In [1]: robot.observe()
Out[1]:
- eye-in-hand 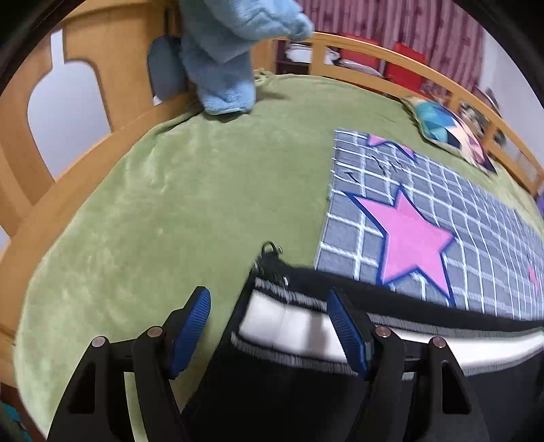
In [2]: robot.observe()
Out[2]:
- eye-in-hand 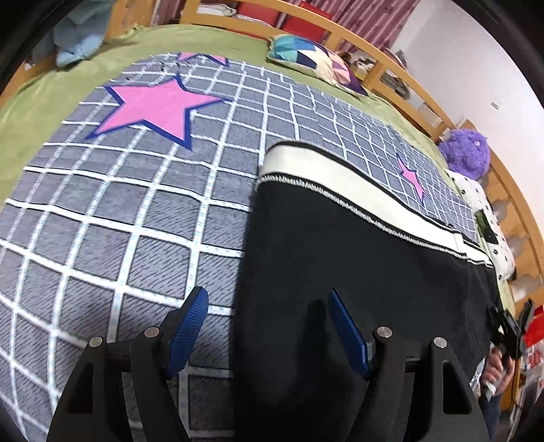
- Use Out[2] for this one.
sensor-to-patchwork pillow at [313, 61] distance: 0.47 m
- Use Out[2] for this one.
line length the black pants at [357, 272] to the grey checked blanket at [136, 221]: 0.16 m
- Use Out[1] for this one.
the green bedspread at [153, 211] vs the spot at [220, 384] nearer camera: The spot at [220, 384]
